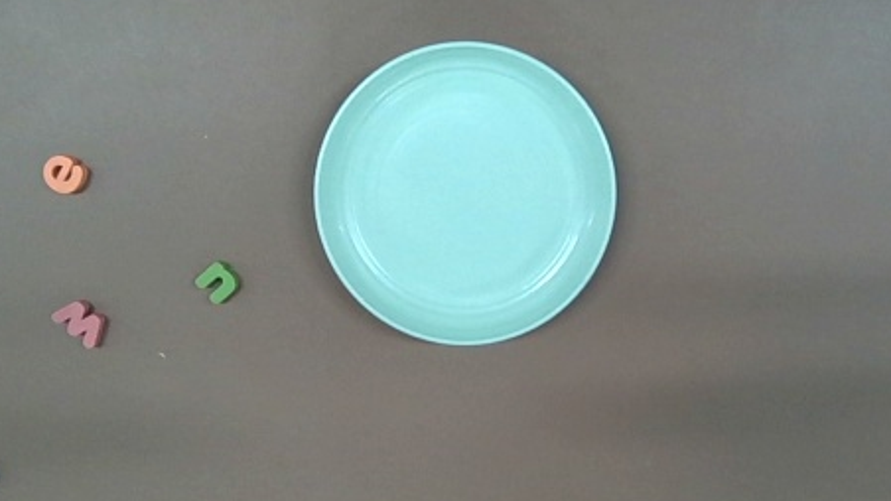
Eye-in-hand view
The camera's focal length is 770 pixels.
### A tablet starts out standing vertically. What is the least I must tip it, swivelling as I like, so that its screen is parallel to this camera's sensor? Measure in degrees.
81

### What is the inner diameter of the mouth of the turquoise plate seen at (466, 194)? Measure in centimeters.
18.8

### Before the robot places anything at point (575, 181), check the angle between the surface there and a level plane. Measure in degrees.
27

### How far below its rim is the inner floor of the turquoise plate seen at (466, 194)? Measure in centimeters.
1.9

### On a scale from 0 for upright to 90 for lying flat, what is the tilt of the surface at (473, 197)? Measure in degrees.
90

